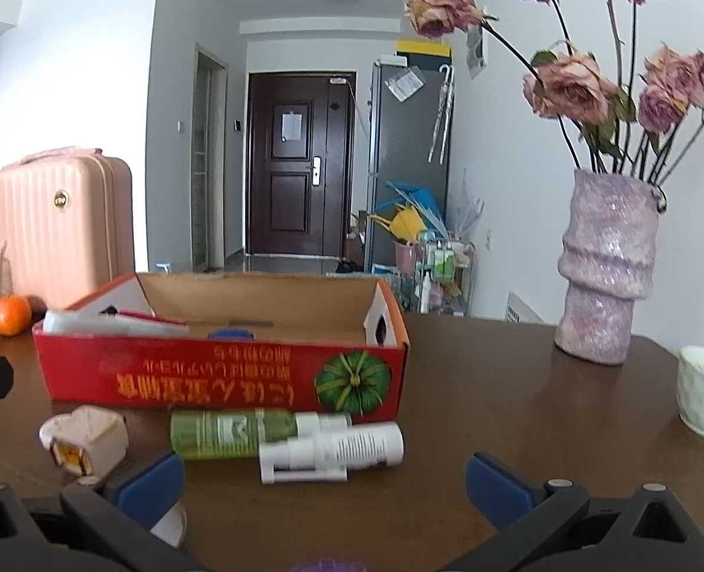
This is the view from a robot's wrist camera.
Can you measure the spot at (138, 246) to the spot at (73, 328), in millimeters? 2763 mm
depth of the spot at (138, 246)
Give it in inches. 107.0 in
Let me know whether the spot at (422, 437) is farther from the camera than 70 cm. No
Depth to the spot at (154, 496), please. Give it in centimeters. 9.5 cm
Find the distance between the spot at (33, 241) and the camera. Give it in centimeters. 50.8 cm
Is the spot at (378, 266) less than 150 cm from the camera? No
